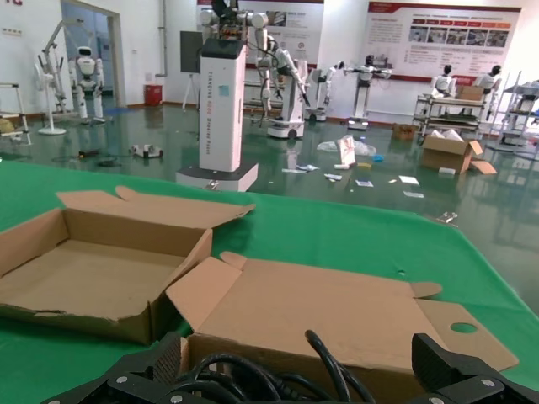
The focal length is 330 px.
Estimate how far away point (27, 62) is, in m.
4.85
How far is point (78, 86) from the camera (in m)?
5.49
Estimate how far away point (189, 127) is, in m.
5.95
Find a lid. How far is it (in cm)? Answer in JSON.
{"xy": [272, 300], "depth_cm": 37.4}
